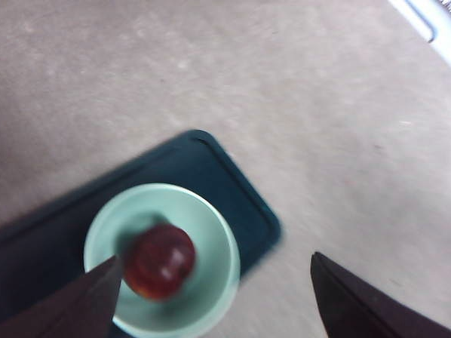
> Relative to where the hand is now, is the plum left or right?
Left
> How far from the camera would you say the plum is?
Approx. 28.6 cm
